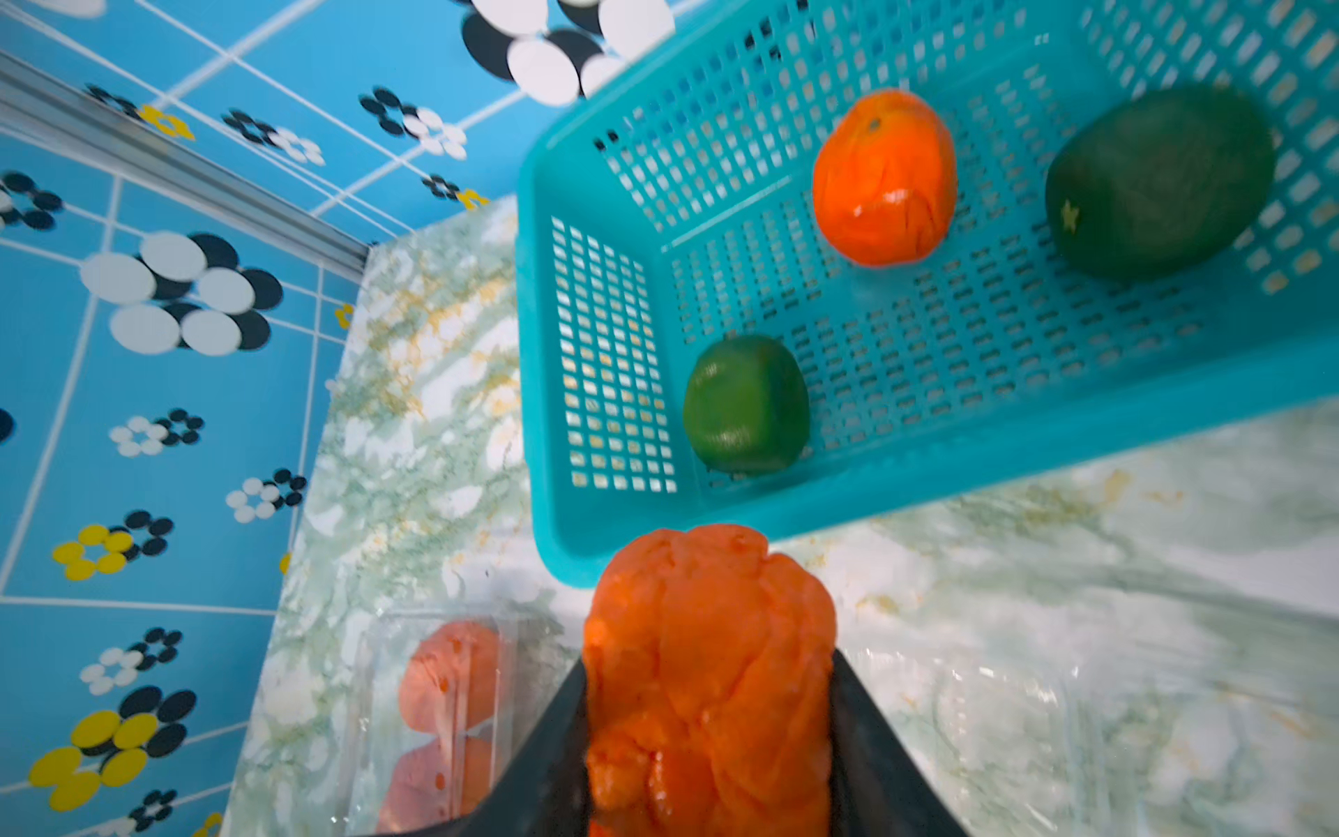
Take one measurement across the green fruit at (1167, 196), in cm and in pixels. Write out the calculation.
True size ≈ 6.5 cm
Opposite edges: (1126, 103), (1197, 263)
Size in pixels = sqrt((1197 - 1126)^2 + (263 - 103)^2) = 175 px
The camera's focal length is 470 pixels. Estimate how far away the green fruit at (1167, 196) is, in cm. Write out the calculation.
Depth = focal length * true size / size in pixels = 470 * 6.5 / 175 = 17.5 cm
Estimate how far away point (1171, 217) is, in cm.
17.8
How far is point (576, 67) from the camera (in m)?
0.384
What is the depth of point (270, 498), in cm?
54.7
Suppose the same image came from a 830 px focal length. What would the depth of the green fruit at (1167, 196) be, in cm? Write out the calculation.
Depth = focal length * true size / size in pixels = 830 * 6.5 / 175 = 30.8 cm
